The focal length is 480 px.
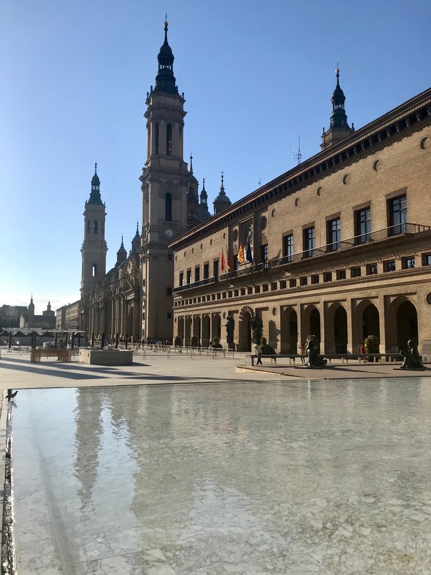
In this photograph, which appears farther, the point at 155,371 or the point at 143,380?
the point at 155,371

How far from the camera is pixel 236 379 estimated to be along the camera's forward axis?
62.3 ft

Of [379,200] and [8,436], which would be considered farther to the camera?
[379,200]

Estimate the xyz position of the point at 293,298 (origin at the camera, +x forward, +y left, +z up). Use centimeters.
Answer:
(4312, -706, -99)

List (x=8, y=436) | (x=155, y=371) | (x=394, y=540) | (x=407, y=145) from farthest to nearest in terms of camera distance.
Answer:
(x=407, y=145)
(x=155, y=371)
(x=8, y=436)
(x=394, y=540)

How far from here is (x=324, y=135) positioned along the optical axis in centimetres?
7294

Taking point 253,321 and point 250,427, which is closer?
point 250,427

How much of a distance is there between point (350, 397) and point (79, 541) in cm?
1060

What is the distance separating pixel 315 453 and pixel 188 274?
64.1 metres

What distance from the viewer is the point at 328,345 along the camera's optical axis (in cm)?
3872

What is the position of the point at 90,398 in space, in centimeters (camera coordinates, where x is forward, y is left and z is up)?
(1292, 337, -299)

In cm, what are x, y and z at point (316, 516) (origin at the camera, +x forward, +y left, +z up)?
(428, -90, -205)

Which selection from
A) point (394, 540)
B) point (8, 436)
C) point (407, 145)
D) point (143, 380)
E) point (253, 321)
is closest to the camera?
point (394, 540)

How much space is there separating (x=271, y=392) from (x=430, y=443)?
24.9 feet

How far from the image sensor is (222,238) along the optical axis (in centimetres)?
5906

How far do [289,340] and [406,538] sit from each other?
42.3 m

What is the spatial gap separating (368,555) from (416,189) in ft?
101

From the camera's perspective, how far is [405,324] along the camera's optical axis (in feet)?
121

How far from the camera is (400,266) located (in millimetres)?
31594

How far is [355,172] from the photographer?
1428 inches

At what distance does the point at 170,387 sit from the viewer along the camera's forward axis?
53.0 feet

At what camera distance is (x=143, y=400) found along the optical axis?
40.9 ft

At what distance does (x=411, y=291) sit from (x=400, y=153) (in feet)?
30.7
